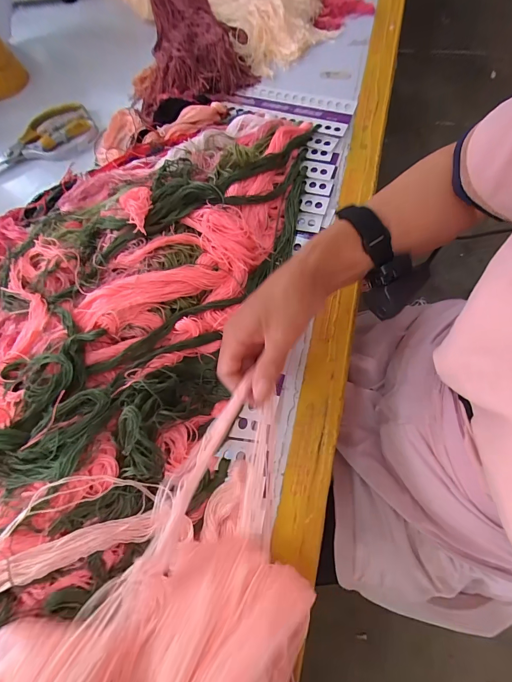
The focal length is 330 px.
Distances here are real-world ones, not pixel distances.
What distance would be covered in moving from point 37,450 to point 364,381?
0.356 metres

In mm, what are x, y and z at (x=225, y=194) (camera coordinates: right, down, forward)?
(-35, -179, 403)

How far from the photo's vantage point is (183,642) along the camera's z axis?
20.8 cm

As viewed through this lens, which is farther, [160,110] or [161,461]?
[160,110]

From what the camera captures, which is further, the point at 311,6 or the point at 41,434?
the point at 311,6

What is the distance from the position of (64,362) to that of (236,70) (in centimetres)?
51.2

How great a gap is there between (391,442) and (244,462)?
0.175m

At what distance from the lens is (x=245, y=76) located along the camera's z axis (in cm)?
52.8

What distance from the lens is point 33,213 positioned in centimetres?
44.8

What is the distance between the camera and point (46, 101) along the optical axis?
63.5 cm

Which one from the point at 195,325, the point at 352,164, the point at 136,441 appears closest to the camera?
the point at 136,441

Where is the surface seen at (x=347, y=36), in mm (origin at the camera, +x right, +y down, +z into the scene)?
(162, -534, 554)

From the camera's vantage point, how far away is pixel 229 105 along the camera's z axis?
1.653ft

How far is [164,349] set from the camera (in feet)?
1.119

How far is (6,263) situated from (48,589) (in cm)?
31.8

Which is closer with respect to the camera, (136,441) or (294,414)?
(136,441)

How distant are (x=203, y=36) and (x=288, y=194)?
337mm

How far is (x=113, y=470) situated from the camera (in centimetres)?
30.1

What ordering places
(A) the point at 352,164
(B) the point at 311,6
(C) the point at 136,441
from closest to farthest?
(C) the point at 136,441
(A) the point at 352,164
(B) the point at 311,6

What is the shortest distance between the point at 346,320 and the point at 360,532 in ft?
0.801

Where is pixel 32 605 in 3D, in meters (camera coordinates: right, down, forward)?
(-0.166, 0.199, 0.276)

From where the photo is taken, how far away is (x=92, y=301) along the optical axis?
342mm

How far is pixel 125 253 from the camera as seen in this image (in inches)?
13.99
